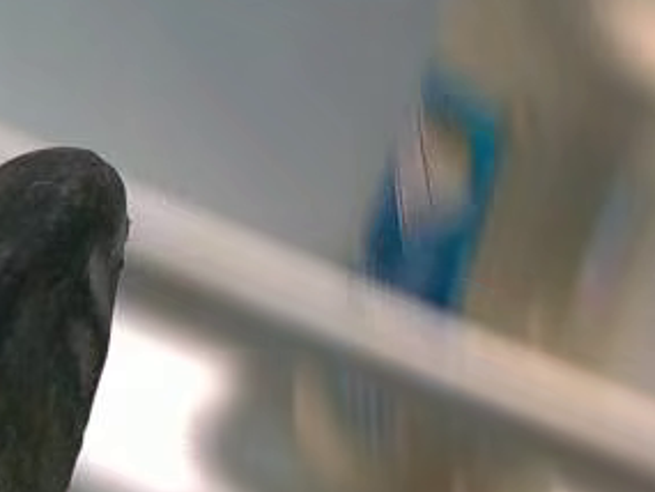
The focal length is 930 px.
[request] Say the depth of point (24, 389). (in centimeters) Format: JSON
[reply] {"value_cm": 7.3}
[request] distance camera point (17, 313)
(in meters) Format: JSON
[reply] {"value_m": 0.071}
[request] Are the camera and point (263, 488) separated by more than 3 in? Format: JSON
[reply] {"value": true}
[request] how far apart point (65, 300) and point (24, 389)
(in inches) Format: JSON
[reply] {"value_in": 0.4}
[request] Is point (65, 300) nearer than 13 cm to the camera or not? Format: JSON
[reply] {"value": true}
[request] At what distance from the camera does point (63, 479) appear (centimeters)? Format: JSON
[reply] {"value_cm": 8.6}
